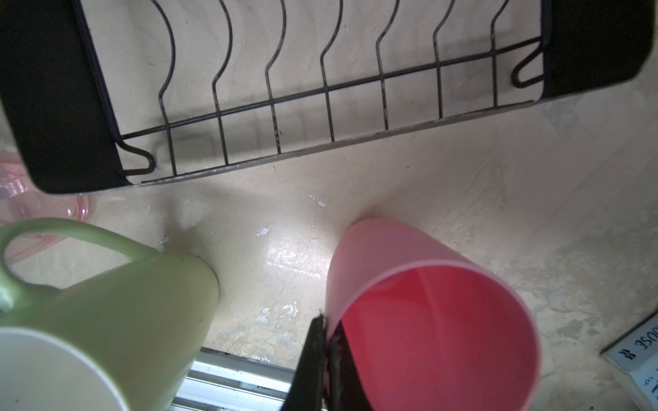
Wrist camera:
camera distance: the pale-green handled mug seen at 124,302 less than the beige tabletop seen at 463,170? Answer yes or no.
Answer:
yes
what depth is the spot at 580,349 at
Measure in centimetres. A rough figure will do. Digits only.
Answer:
21
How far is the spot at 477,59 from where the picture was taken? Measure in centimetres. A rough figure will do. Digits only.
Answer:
16
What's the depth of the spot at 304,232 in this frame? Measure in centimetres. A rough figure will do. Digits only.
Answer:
19
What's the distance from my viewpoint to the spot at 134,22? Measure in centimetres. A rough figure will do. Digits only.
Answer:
16
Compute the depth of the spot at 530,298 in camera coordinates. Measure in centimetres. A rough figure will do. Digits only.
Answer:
20
